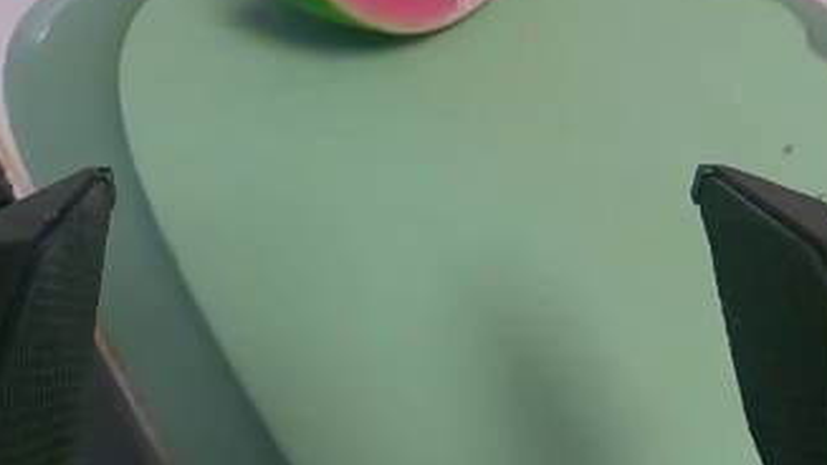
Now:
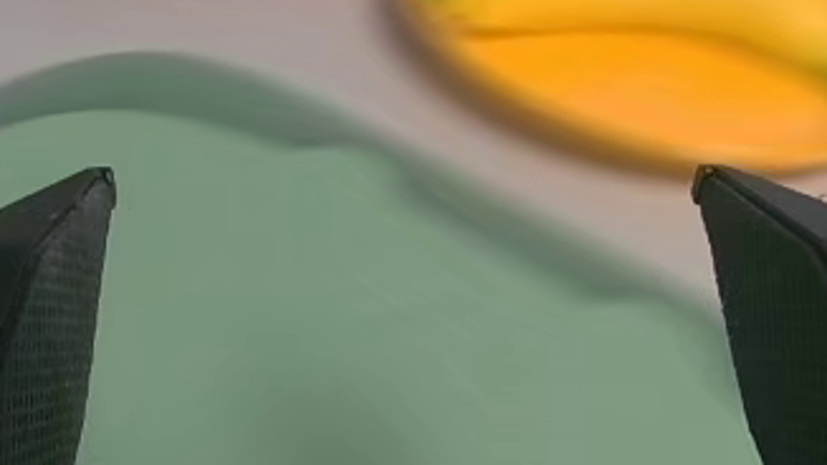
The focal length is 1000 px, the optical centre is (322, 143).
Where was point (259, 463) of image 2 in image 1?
[605, 248]
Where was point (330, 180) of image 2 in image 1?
[729, 23]
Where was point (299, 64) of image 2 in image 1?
out of view
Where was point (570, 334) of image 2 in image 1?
out of view
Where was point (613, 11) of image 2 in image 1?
out of view
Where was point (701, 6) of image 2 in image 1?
out of view
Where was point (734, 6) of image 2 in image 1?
out of view
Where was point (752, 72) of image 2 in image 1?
out of view
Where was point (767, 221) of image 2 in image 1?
on the gripper
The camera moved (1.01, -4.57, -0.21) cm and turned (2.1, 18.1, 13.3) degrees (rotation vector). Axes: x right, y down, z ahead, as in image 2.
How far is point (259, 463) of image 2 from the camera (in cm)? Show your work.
In image 1: (605, 248)
Lens distortion: small
Without the rotation = (605, 248) rotated by (-2.1, -18.1, -13.3) degrees = (305, 251)
Disparity in y = 251 - 463 = -212 px
Pixels from centre = 251 - 143 = 108 px
Depth = (focal length * move down - pixels from centre * move ahead) / disparity = (1000 * (-4.57) - 108 * (-0.21)) / (-212) = (-4570 - (-22.68)) / (-212) = -4547.32 / (-212) = 21.4 cm
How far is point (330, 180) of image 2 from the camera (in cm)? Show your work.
In image 1: (729, 23)
Lens distortion: small
Without the rotation = (729, 23) rotated by (-2.1, -18.1, -13.3) degrees = (363, 18)
Disparity in y = 18 - 180 = -162 px
Pixels from centre = 18 - 143 = -125 px
Depth = (focal length * move down - pixels from centre * move ahead) / disparity = (1000 * (-4.57) - (-125) * (-0.21)) / (-162) = (-4570 - 26.25) / (-162) = -4596.25 / (-162) = 28.4 cm
